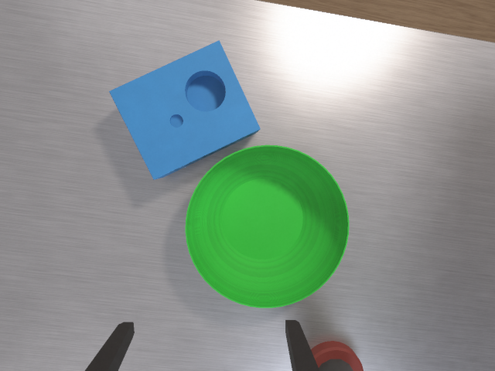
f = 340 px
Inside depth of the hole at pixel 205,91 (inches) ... 0.9
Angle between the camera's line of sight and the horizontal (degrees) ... 84
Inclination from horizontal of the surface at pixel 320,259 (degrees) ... 57
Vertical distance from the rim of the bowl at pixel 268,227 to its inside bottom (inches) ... 2.5
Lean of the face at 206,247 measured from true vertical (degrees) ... 39
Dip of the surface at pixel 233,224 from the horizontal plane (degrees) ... 0
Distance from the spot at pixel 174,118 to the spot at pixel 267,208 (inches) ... 7.1
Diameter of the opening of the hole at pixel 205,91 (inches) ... 1.9
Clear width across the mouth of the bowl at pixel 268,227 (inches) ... 8.0
